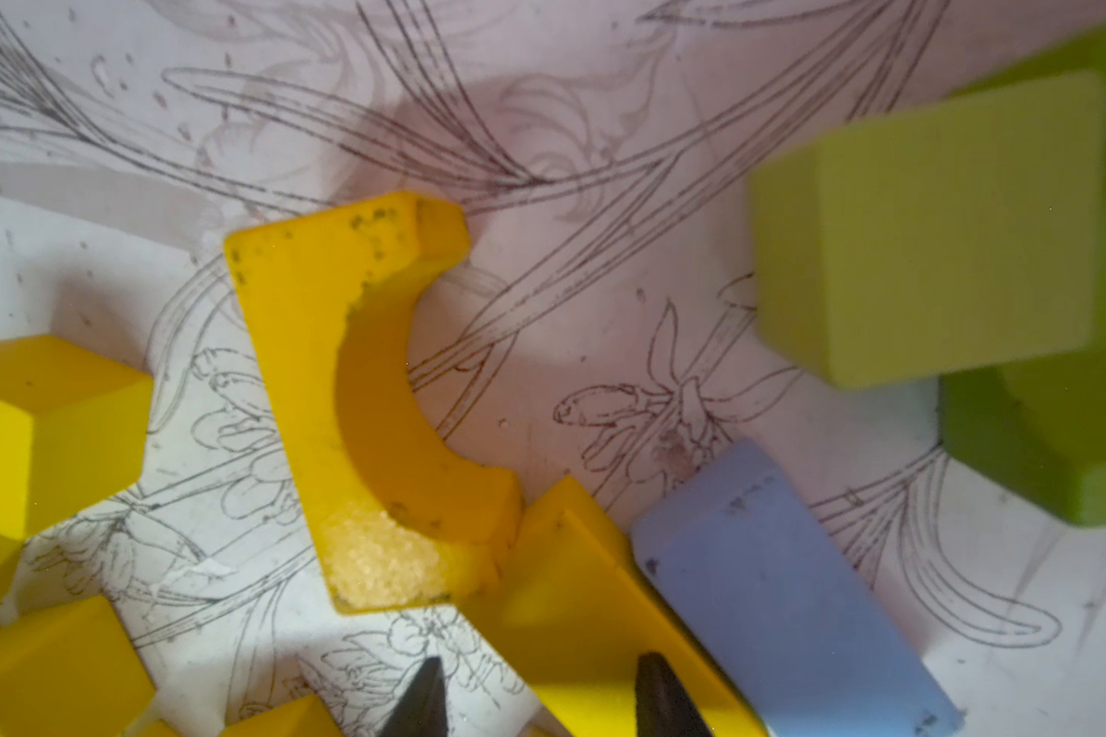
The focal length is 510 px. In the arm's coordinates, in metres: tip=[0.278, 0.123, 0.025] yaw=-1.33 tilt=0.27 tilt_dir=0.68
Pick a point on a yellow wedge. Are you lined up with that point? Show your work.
Yellow wedge: at (612, 628)
Spot straight below the gripper: (544, 673)
Gap right in the picture ≈ 0.013 m
Gap up in the picture ≈ 0.010 m
Picture right, in the arm's axes = (cos(yaw), sin(yaw)) = (cos(-1.33), sin(-1.33)) = (0.238, -0.971)
Picture up, in the arm's axes = (-sin(yaw), cos(yaw)) = (0.971, 0.238)
Move = gap right × picture right + gap up × picture up = 0.013 × (0.238, -0.971) + 0.010 × (0.971, 0.238) = (0.013, -0.010) m
Target = tip + move = (0.278, 0.123) + (0.013, -0.010) = (0.291, 0.113) m
Length of the move = √(0.013² + (-0.010)²) = 0.016 m
Lined up (within 0.02 m)? 0.016 < 0.02, so yes
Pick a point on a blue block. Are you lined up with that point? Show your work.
Blue block: at (795, 620)
Spot straight below the gripper: (544, 673)
Gap right in the picture ≈ 0.045 m
Gap up in the picture ≈ 0.014 m
Picture right, in the arm's axes = (cos(yaw), sin(yaw)) = (cos(-1.33), sin(-1.33)) = (0.238, -0.971)
Picture up, in the arm's axes = (-sin(yaw), cos(yaw)) = (0.971, 0.238)
Move = gap right × picture right + gap up × picture up = 0.045 × (0.238, -0.971) + 0.014 × (0.971, 0.238) = (0.024, -0.040) m
Target = tip + move = (0.278, 0.123) + (0.024, -0.040) = (0.302, 0.083) m
Length of the move = √(0.024² + (-0.040)²) = 0.047 m
Lined up (within 0.02 m)? 0.047 ≥ 0.02, so no
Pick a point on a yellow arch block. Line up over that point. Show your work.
Yellow arch block: at (367, 407)
Spot straight below the gripper: (544, 673)
Gap right in the picture ≈ -0.029 m
Gap up in the picture ≈ 0.049 m
Picture right, in the arm's axes = (cos(yaw), sin(yaw)) = (cos(-1.33), sin(-1.33)) = (0.238, -0.971)
Picture up, in the arm's axes = (-sin(yaw), cos(yaw)) = (0.971, 0.238)
Move = gap right × picture right + gap up × picture up = -0.029 × (0.238, -0.971) + 0.049 × (0.971, 0.238) = (0.041, 0.040) m
Target = tip + move = (0.278, 0.123) + (0.041, 0.040) = (0.319, 0.163) m
Length of the move = √(0.041² + 0.040²) = 0.057 m
Lined up to begin with (within 0.02 m)? 0.057 ≥ 0.02, so no
